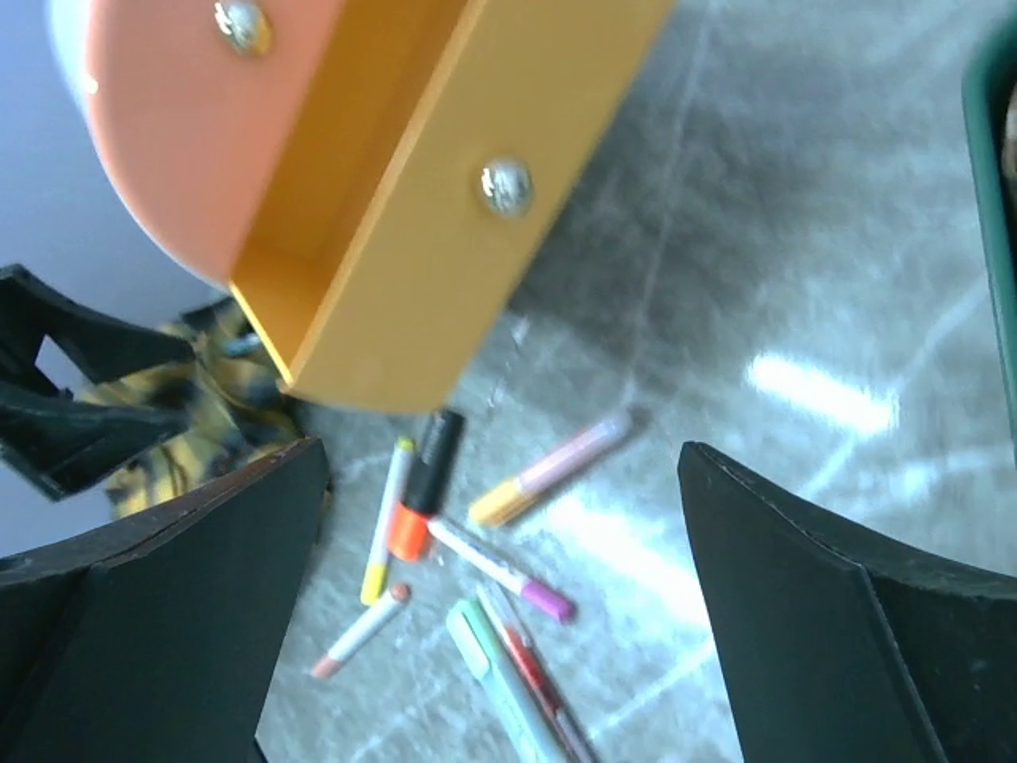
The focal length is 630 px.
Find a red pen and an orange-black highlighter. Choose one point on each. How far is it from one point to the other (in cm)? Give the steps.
Red pen: pixel (514, 635), depth ≈ 36.7 cm
Orange-black highlighter: pixel (436, 452), depth ≈ 42.2 cm
Gap in the image plane ≈ 11.4 cm
Depth gap = 42.2 - 36.7 = 5.5 cm
Total distance = √(gap in the image plane² + depth gap²) = √(11.4² + 5.5²) = 12.7 cm
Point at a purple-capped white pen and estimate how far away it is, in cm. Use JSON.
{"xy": [447, 531], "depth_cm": 40.8}
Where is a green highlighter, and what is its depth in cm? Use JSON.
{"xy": [467, 623], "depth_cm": 37.7}
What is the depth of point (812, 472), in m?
0.278
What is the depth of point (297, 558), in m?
0.135
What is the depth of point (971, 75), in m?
0.188
